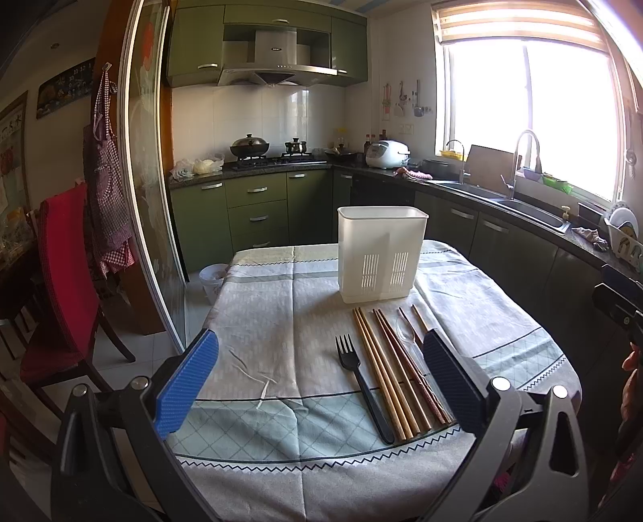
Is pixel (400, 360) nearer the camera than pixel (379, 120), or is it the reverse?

I'd say pixel (400, 360).

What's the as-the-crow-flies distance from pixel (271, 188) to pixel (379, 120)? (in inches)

~47.4 in

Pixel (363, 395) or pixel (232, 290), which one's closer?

Closer: pixel (363, 395)

